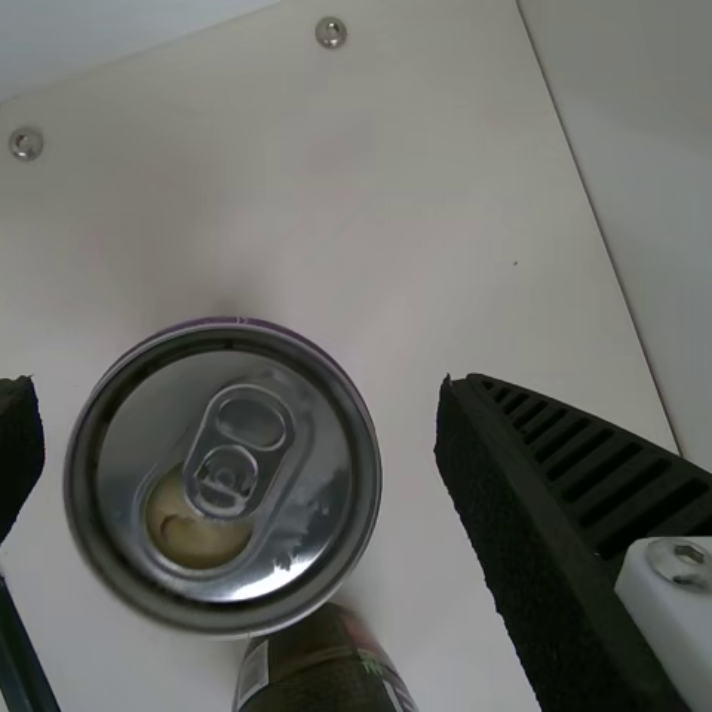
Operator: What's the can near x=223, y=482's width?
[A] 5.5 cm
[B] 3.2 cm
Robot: A
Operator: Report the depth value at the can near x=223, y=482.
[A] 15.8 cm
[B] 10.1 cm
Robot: B
